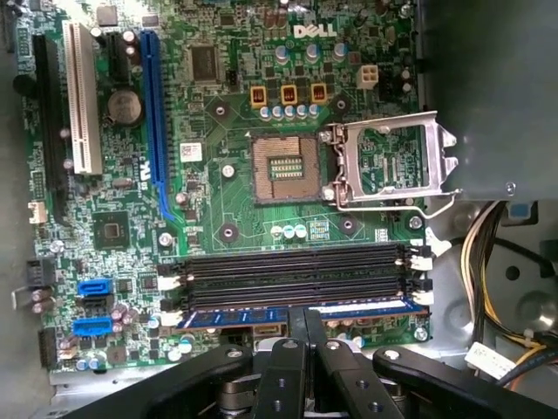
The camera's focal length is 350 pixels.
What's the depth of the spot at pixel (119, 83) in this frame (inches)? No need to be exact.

8 in.

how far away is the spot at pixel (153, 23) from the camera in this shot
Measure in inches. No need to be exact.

8 in.

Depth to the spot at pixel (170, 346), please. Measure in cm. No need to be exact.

22 cm.

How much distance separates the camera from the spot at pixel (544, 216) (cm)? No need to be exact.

23 cm.

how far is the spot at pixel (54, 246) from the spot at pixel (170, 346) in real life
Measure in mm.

94 mm.

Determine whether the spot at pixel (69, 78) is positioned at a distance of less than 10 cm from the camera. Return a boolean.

False

